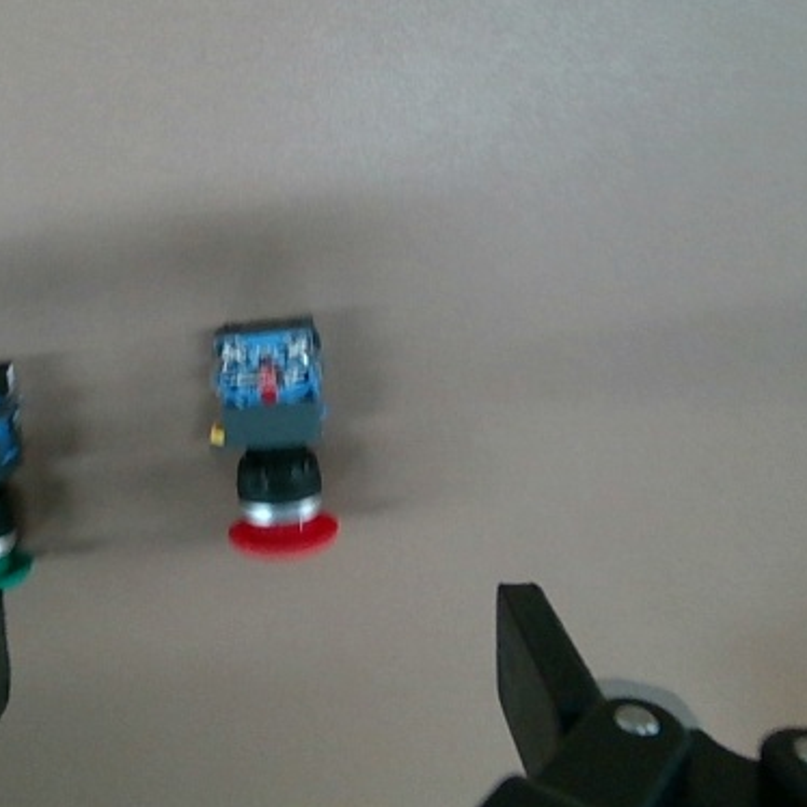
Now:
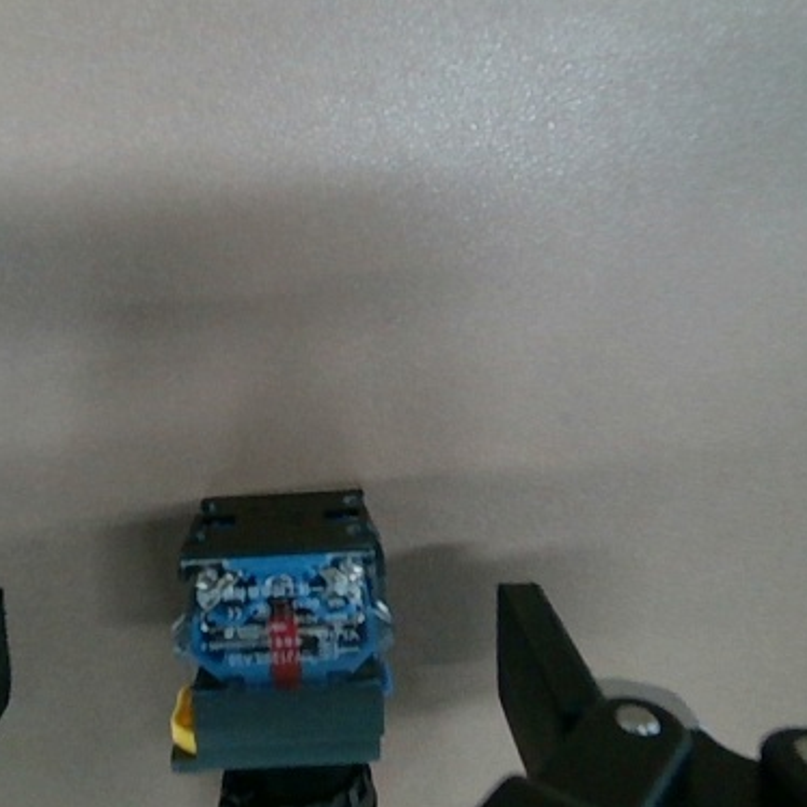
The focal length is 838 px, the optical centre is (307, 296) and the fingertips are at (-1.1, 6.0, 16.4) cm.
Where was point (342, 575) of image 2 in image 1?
[296, 343]
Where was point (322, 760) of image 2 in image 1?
[288, 445]
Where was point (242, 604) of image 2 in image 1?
[245, 363]
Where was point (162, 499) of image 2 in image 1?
[203, 323]
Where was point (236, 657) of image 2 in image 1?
[243, 390]
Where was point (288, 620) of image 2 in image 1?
[268, 369]
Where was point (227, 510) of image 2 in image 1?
[238, 323]
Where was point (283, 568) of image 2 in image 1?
[266, 340]
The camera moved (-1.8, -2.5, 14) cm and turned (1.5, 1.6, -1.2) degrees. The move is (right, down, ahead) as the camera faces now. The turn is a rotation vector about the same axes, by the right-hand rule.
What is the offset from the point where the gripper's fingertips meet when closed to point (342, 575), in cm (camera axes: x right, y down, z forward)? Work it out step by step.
Match in image 1: (296, 343)
Lens distortion: small
Without the rotation = (296, 343) rotated by (-1.5, -1.6, 1.2) degrees = (271, 365)
Shift in y = 365 - 575 = -210 px
Pixels from centre = 365 - 296 = 69 px
Depth = (focal length · move down - pixels from centre · move ahead) / shift = (838 · (-2.5) - 69 · 14) / (-210) = (-2095 - 966) / (-210) = -3061 / (-210) = 14.6 cm
Right of the camera = (x - centre x) · depth / focal length = (342 - 307) · 14.6 / 838 = 0.6 cm
Down from the camera = (y - centre y) · depth / focal length = (575 - 296) · 14.6 / 838 = 4.9 cm
Offset = (right, down, depth) - fingertips = (0.6, 4.9, 14.6) - (-1.1, 6.0, 16.4) = (1.7, -1.1, -1.8) cm
Would closing now pinch that exact spot? maybe
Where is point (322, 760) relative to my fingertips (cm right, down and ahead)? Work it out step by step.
Match in image 1: (288, 445)
Lens distortion: small
Without the rotation = (288, 445) rotated by (-1.5, -1.6, 1.2) degrees = (261, 467)
Shift in y = 467 - 760 = -293 px
Pixels from centre = 467 - 296 = 171 px
Depth = (focal length · move down - pixels from centre · move ahead) / shift = (838 · (-2.5) - 171 · 14) / (-293) = (-2095 - 2394) / (-293) = -4489 / (-293) = 15.3 cm
Right of the camera = (x - centre x) · depth / focal length = (322 - 307) · 15.3 / 838 = 0.3 cm
Down from the camera = (y - centre y) · depth / focal length = (760 - 296) · 15.3 / 838 = 8.5 cm
Offset = (right, down, depth) - fingertips = (0.3, 8.5, 15.3) - (-1.1, 6.0, 16.4) = (1.4, 2.5, -1.1) cm
Would closing now pinch that exact spot? no
